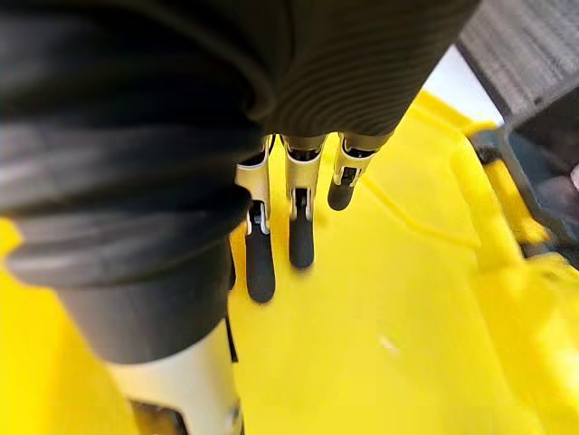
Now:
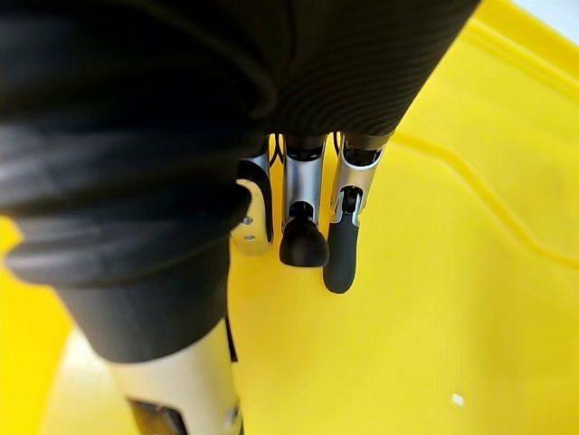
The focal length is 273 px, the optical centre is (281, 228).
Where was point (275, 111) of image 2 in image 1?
on the gripper
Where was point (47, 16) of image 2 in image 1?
on the gripper
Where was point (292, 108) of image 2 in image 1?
on the gripper
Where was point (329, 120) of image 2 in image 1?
on the gripper
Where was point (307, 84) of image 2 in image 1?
on the gripper
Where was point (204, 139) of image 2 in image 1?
on the gripper
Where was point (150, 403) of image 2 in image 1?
on the gripper
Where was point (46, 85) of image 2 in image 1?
on the gripper
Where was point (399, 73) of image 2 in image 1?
on the gripper
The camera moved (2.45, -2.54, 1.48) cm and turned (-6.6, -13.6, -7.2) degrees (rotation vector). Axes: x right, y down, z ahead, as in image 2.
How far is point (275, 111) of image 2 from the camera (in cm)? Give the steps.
In image 1: it moves with the camera, so can't triangulate
Estimated depth ~ 6.8 cm
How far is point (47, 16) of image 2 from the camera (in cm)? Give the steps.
In image 1: it moves with the camera, so can't triangulate
Estimated depth ~ 3.3 cm
